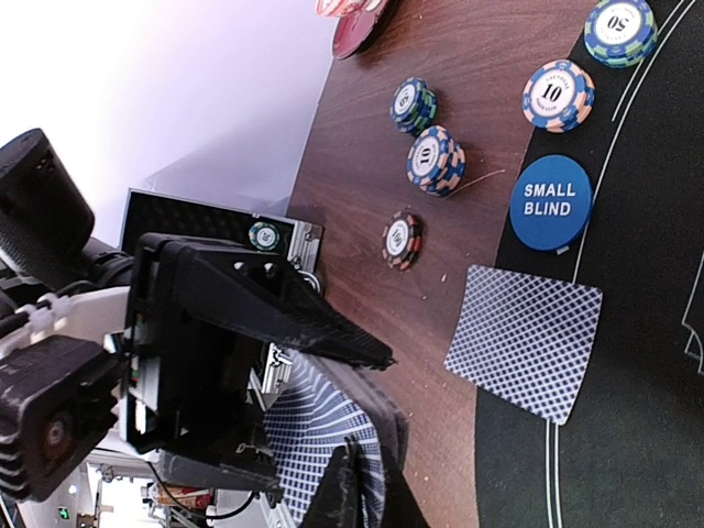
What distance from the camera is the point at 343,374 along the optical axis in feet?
0.37

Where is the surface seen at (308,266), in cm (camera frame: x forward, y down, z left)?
(41.0, 0.6, 5.4)

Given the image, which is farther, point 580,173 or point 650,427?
point 580,173

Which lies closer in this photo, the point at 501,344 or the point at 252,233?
the point at 501,344

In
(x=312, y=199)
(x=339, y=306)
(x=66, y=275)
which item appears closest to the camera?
(x=66, y=275)

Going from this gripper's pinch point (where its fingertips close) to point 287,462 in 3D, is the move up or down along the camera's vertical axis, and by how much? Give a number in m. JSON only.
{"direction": "down", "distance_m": 0.020}

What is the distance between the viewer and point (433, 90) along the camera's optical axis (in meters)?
0.28

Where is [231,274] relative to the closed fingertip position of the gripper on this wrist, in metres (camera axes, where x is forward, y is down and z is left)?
(0.030, -0.050, 0.044)

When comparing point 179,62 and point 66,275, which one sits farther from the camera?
point 179,62

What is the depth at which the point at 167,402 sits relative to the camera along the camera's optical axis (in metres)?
0.13

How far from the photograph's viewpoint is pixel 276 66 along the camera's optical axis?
0.53 meters

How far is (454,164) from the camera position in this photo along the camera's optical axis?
0.750 ft

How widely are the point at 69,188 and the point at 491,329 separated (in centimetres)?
22.9

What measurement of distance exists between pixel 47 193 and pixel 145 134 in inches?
16.83

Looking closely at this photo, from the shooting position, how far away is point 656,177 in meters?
0.12

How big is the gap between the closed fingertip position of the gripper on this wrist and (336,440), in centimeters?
1.2

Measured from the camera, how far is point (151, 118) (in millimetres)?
477

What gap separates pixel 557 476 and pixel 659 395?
6.0 centimetres

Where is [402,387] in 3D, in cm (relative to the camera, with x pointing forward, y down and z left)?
(24.9, 8.8, -3.1)

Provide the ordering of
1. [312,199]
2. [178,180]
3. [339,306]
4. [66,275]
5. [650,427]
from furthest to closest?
1. [178,180]
2. [312,199]
3. [339,306]
4. [66,275]
5. [650,427]

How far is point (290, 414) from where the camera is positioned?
0.13 meters

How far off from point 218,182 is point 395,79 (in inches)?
13.41

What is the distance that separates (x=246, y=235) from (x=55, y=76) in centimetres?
41.6

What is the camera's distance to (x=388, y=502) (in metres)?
0.06

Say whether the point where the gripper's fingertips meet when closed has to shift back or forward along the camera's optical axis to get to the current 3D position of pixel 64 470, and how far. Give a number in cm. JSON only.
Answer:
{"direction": "back", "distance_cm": 1.9}

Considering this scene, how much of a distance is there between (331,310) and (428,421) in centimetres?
12.0

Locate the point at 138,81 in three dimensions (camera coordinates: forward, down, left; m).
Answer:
(0.451, -0.270, 0.330)
